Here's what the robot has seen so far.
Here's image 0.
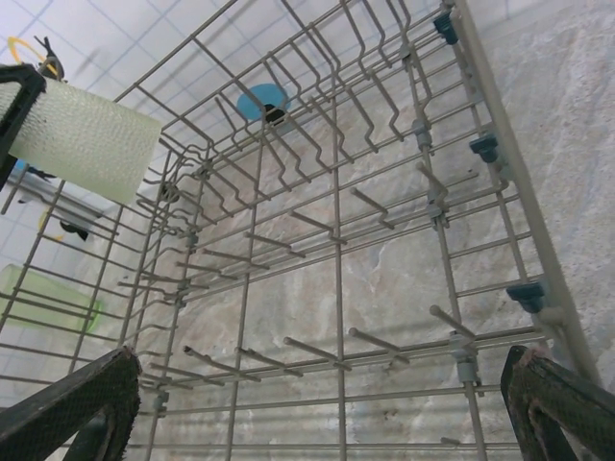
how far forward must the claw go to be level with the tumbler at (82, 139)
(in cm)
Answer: Along the gripper's pointing direction, the tumbler at (82, 139) lies ahead of the fingertips by 20.5 centimetres.
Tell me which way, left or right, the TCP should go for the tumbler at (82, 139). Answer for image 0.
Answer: Compared with the jaws, the tumbler at (82, 139) is off to the left.
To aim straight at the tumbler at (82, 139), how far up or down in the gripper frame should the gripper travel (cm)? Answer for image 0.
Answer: In the gripper's frame, the tumbler at (82, 139) sits relative to its pointing line, up or down, at 1.3 centimetres up.
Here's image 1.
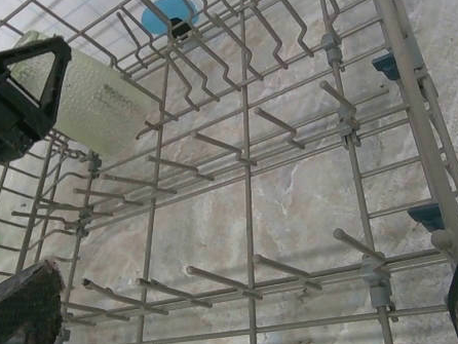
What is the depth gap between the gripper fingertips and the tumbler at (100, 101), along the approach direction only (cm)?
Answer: The approach depth from the fingertips to the tumbler at (100, 101) is about 25.2 centimetres.
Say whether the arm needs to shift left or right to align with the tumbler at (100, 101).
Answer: From the hand's current position, the tumbler at (100, 101) is to the left.
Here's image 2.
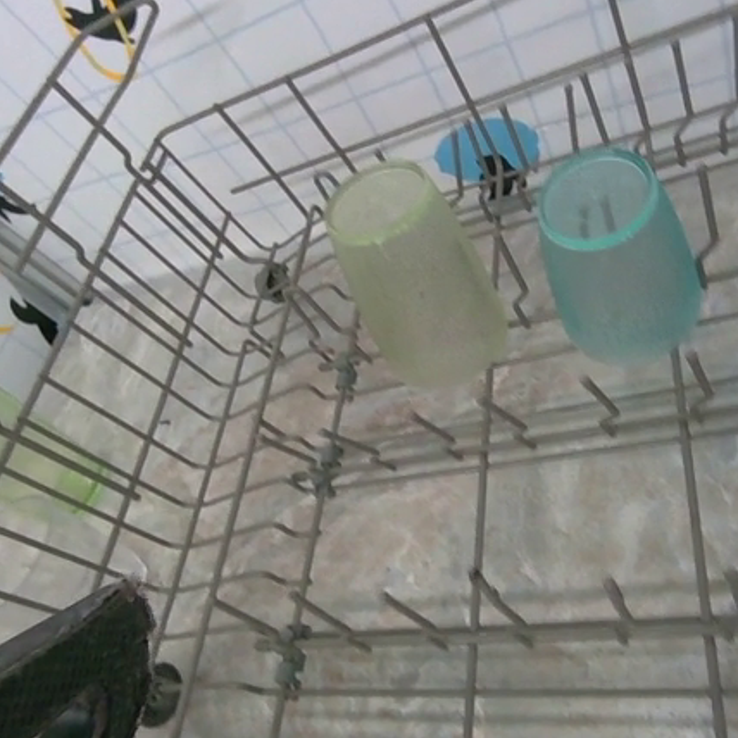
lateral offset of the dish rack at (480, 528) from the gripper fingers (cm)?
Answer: To be in line with the dish rack at (480, 528), the fingertips should slide 0.7 centimetres right.
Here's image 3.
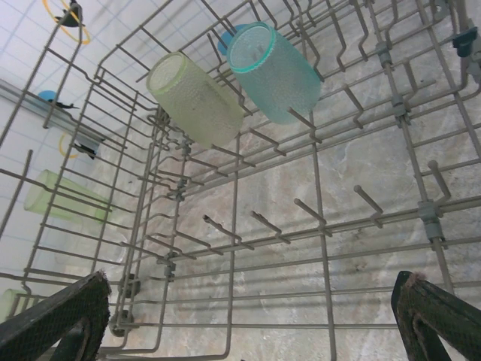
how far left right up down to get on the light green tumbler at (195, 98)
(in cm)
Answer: In the plane at right angles to the fingers, the tool must move to align with the light green tumbler at (195, 98) by 6.0 centimetres left and 1.1 centimetres up.
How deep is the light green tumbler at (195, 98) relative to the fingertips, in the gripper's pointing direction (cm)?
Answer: The along-axis distance from the fingertips to the light green tumbler at (195, 98) works out to 26.8 centimetres.
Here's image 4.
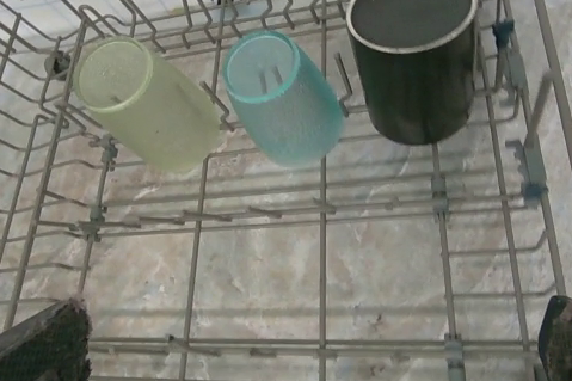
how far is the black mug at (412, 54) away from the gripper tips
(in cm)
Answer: Straight-line range from the fingertips to the black mug at (412, 54): 21.0 centimetres.
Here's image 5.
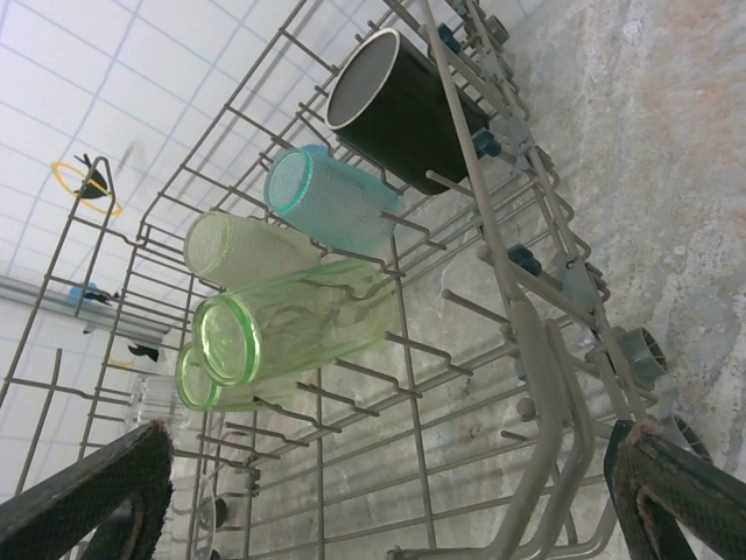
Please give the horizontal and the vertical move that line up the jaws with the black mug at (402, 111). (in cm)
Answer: To point right at the black mug at (402, 111), I need to shift 1.1 centimetres right and 4.2 centimetres up.
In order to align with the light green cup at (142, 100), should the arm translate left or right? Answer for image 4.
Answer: To grasp the light green cup at (142, 100), the jaws have to slide left.
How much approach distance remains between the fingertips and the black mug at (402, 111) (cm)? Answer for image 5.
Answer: Only counting the approach direction, the black mug at (402, 111) is forward of the fingertip plane by 24.9 centimetres.
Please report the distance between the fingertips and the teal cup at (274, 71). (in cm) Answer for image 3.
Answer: The teal cup at (274, 71) sits 23.5 centimetres from the gripper's fingertips.
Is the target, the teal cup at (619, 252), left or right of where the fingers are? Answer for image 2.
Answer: To reach the teal cup at (619, 252), the hand has to go right.
